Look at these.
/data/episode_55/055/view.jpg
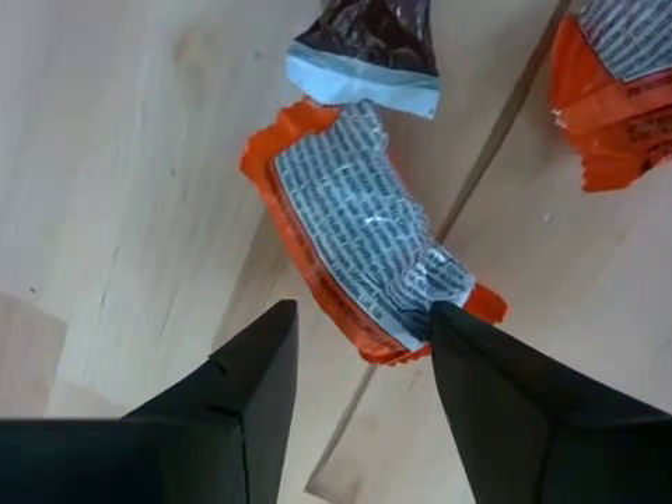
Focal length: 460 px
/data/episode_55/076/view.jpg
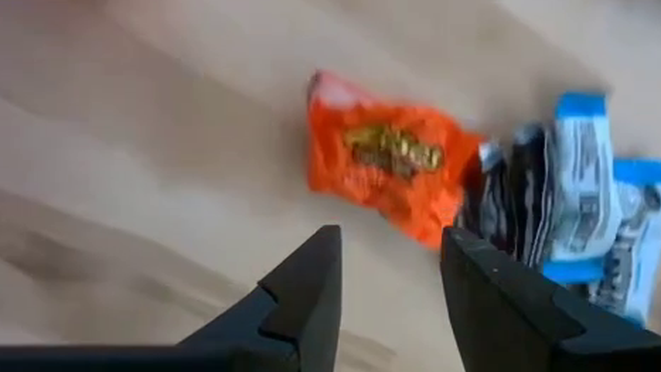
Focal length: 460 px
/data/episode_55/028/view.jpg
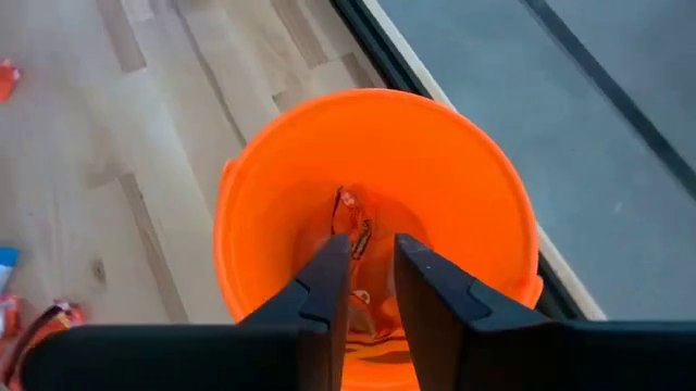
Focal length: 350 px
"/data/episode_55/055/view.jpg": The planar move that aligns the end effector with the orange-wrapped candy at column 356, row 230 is 0.5 centimetres to the left and 2.7 centimetres up.
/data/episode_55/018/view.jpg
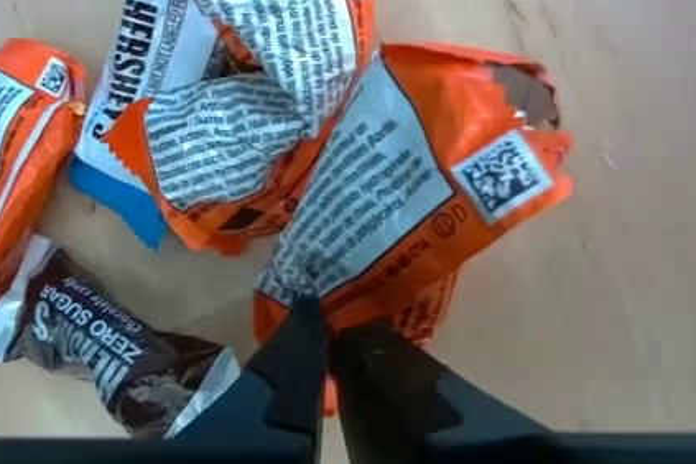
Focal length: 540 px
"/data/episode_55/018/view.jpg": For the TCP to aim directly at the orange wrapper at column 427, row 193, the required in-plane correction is 1.0 centimetres to the right and 3.4 centimetres up.
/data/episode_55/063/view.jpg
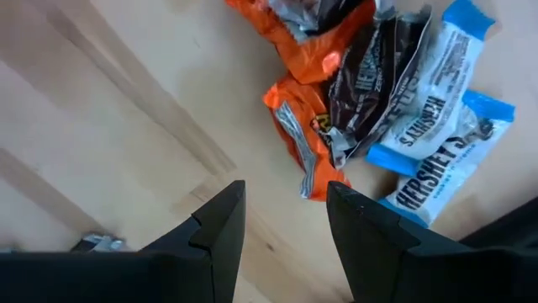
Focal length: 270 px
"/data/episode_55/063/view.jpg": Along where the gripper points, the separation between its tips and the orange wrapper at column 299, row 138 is 4.2 centimetres.
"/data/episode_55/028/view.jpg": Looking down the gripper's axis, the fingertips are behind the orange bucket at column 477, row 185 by 8.2 centimetres.
